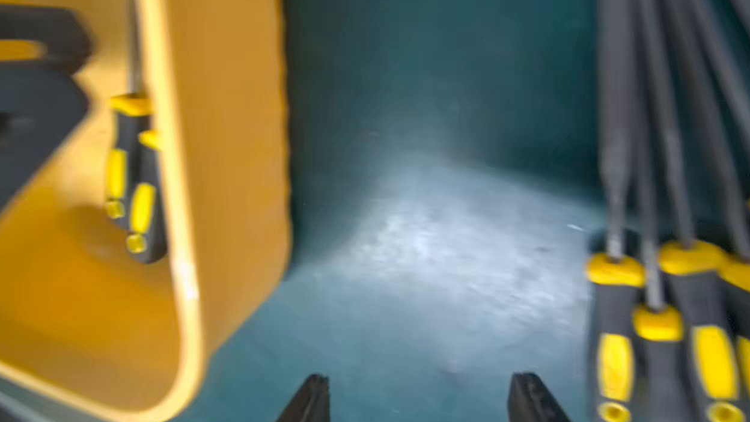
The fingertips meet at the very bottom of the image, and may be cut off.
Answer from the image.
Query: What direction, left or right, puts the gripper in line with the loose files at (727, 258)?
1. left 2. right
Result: 2. right
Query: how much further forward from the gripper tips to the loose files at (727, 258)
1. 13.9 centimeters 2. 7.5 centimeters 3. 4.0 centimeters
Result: 3. 4.0 centimeters
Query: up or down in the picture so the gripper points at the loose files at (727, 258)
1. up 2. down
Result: 1. up
